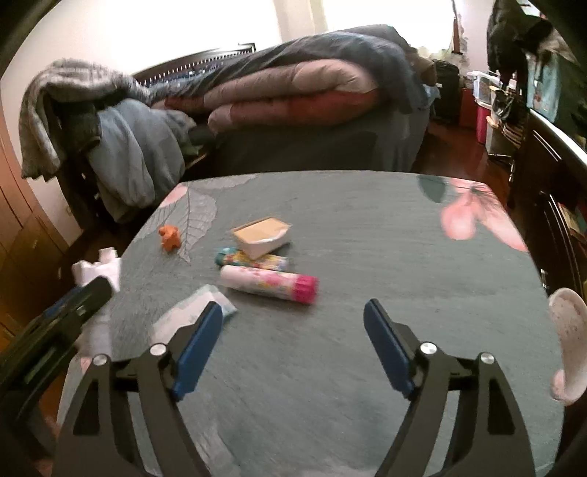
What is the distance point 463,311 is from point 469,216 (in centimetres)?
14.2

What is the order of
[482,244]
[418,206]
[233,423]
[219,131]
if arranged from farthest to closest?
[219,131]
[418,206]
[482,244]
[233,423]

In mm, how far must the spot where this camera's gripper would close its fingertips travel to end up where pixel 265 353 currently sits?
64

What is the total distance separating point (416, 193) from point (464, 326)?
188mm

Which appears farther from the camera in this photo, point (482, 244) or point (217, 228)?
point (217, 228)

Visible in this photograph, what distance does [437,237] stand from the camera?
21.1cm

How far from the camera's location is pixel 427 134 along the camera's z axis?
164.9 centimetres

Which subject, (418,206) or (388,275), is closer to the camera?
(388,275)

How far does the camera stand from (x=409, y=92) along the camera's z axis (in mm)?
360

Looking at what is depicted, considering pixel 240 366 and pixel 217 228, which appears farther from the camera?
pixel 217 228

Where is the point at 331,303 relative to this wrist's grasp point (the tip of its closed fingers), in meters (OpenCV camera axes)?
(0.030, 0.013, 0.055)

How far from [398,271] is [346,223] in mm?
82

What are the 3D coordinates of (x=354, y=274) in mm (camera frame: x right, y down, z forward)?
(55, 28, 200)

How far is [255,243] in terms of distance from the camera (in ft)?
0.686

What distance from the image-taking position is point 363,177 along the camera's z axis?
1.014ft

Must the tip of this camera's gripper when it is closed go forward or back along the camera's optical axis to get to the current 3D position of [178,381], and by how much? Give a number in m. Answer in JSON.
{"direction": "back", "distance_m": 0.071}

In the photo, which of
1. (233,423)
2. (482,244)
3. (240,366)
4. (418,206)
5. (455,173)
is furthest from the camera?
(455,173)

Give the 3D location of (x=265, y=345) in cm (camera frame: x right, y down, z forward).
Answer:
(-2.3, 8.1, 16.6)

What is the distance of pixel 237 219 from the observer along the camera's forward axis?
28.4 centimetres

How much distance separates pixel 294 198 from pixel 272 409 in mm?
245

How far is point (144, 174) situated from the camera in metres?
0.494

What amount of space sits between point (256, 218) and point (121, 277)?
215 mm

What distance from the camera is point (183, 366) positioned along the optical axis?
6.4 centimetres

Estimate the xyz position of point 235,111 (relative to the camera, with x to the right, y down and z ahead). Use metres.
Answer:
(-0.179, -0.397, 0.578)

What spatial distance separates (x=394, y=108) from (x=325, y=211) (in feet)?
1.230

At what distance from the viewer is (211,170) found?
763 mm

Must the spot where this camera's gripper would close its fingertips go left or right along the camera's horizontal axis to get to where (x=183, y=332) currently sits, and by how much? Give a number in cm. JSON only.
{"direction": "left", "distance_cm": 4.8}
